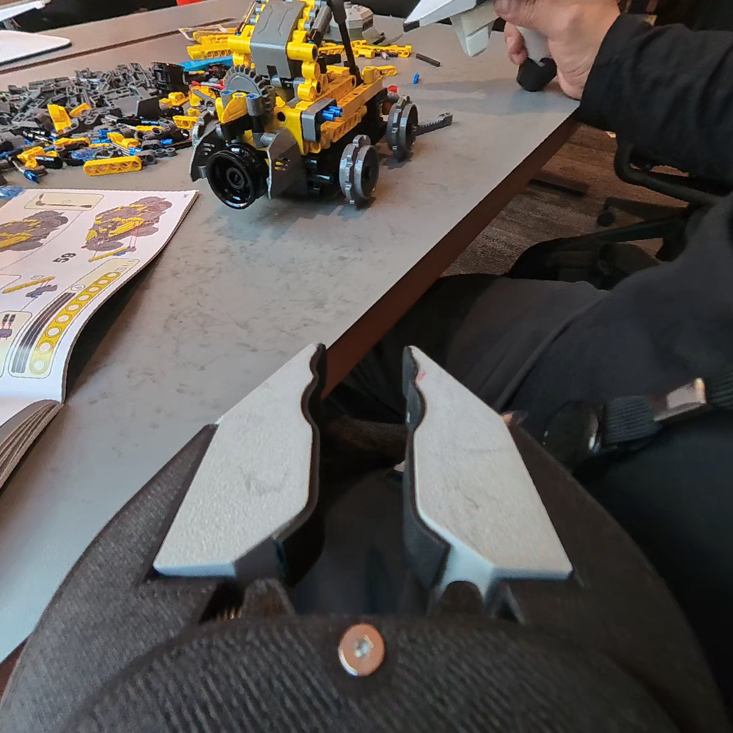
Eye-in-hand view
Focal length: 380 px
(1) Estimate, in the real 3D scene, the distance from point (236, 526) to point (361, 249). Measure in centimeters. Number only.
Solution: 19.3
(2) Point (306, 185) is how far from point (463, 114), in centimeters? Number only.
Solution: 21.8
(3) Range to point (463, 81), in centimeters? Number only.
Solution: 43.7
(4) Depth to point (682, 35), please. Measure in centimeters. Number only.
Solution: 32.4
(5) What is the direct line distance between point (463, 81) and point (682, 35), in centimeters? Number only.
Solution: 19.4
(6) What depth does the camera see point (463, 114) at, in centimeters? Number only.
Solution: 37.5
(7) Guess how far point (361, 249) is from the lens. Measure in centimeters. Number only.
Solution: 23.2
